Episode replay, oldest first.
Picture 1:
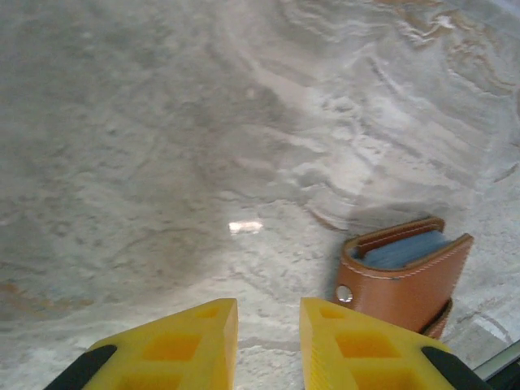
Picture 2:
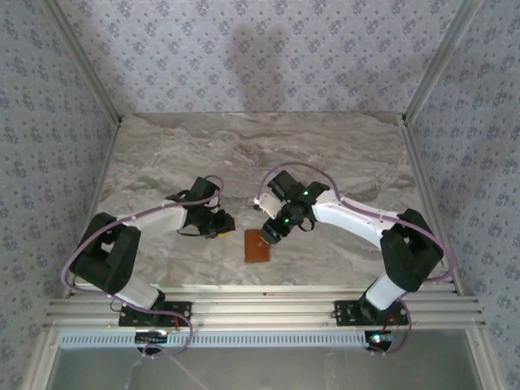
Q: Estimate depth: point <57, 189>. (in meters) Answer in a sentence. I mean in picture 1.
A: From the look of it, point <57, 189> is 0.074 m from the camera.
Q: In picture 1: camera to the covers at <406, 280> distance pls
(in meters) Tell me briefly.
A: The covers at <406, 280> sit 0.121 m from the camera.
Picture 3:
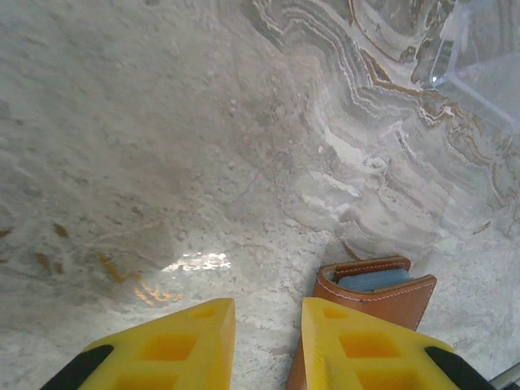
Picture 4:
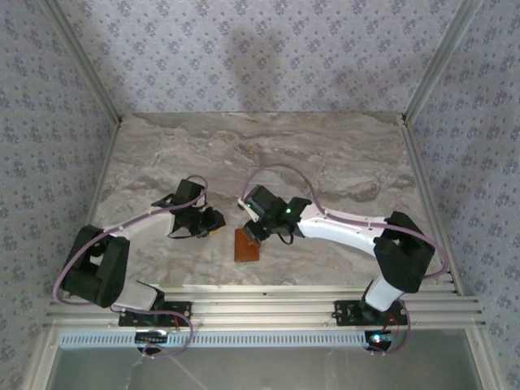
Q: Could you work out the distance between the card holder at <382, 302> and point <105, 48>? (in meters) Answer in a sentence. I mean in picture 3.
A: The direct distance between the card holder at <382, 302> and point <105, 48> works out to 0.134 m.
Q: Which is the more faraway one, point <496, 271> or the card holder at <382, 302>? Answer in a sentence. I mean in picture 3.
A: Of point <496, 271> and the card holder at <382, 302>, the more remote from the camera is point <496, 271>.
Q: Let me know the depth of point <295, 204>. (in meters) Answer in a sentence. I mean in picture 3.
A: The estimated depth of point <295, 204> from the camera is 0.124 m.
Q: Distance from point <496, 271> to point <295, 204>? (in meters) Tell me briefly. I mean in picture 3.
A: The distance from point <295, 204> to point <496, 271> is 0.250 m.
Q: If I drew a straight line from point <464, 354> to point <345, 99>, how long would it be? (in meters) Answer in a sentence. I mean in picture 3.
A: The direct distance between point <464, 354> and point <345, 99> works out to 0.302 m.
